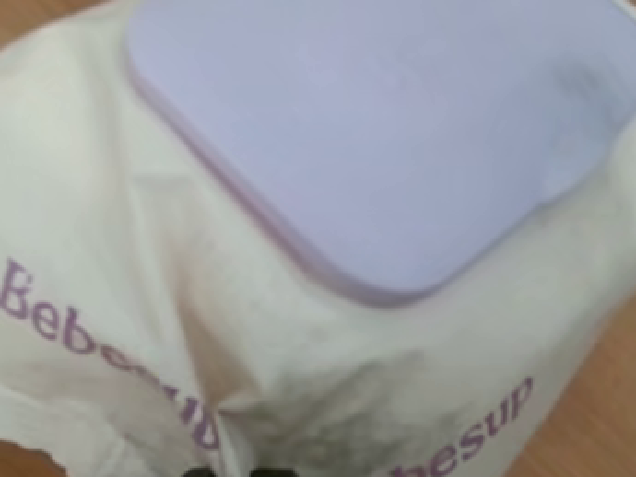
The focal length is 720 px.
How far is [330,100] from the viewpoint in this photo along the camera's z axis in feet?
0.42

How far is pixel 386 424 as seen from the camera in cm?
12.4

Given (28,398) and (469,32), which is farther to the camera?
(469,32)

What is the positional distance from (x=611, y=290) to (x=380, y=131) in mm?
61

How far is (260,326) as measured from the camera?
0.12m

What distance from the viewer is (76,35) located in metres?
0.14

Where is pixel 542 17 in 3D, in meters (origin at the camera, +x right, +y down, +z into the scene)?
(0.047, -0.046, 0.156)

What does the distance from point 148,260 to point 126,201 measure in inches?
0.44

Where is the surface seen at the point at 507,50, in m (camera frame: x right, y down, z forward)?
(0.038, -0.037, 0.146)

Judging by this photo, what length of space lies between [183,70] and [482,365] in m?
0.07

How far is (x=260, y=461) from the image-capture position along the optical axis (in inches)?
4.83

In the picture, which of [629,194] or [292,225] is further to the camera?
[629,194]

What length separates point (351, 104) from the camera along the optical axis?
0.418 feet

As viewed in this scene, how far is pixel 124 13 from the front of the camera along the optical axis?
145 mm

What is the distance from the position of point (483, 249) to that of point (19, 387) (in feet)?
0.28

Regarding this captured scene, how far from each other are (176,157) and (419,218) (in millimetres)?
43

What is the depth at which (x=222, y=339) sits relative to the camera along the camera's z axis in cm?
11.8

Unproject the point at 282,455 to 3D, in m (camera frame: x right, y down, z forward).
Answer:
(-0.006, 0.038, 0.123)

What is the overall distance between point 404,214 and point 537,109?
0.04m

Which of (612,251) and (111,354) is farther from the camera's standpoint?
(612,251)

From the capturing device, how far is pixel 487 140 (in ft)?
0.43
